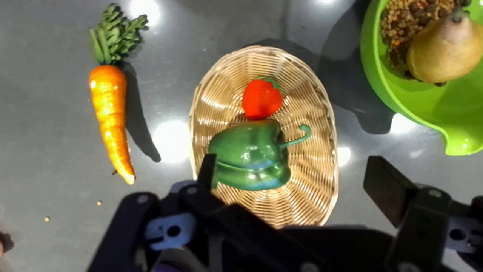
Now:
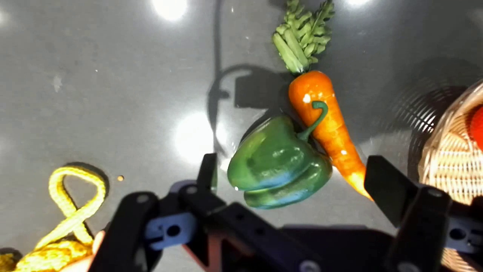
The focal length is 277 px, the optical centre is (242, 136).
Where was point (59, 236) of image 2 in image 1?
out of view
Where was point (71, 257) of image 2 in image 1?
out of view
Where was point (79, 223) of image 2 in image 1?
out of view
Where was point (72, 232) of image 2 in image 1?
out of view
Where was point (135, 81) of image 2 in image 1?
out of view
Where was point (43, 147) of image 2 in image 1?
out of view
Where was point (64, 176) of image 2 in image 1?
out of view
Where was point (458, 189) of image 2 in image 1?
hidden
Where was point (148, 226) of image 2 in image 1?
on the gripper
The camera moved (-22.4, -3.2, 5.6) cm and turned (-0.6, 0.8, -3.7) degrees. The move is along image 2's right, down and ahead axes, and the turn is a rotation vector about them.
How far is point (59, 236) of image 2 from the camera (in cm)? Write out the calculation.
Same point in image 1: out of view, so can't triangulate
Estimated depth ≈ 31.4 cm
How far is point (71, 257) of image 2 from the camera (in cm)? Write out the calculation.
Same point in image 1: out of view, so can't triangulate
Estimated depth ≈ 30.7 cm
